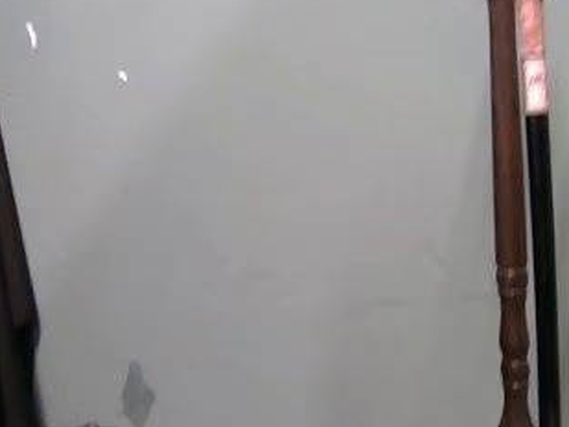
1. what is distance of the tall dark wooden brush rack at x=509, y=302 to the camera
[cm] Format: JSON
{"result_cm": 30.9}
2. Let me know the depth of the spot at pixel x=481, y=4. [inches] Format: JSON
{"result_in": 17.1}
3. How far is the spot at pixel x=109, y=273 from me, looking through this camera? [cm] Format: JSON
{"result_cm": 75.0}
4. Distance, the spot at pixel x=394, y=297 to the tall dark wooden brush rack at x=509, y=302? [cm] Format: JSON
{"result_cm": 18.3}
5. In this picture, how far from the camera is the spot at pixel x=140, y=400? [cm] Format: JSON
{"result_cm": 73.1}
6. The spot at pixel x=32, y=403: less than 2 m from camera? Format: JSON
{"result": true}
